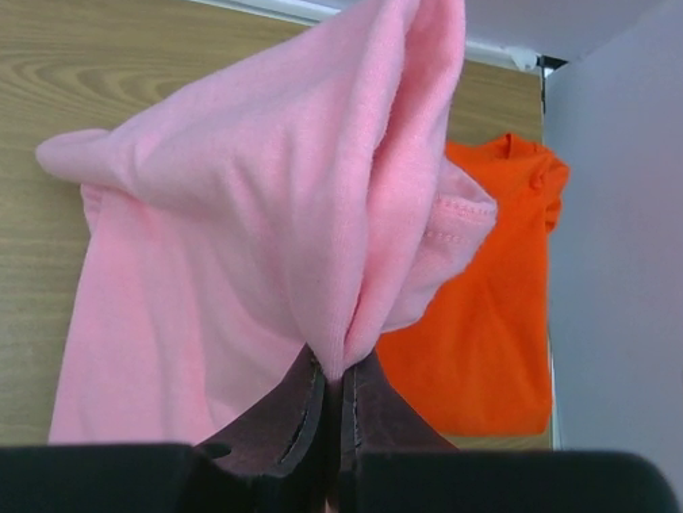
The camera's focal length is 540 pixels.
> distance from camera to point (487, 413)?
That's 0.341 m.
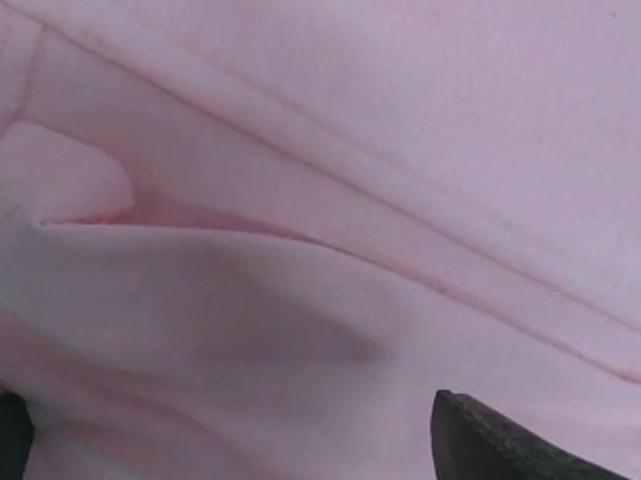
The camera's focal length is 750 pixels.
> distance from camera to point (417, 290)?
That's 0.166 m.
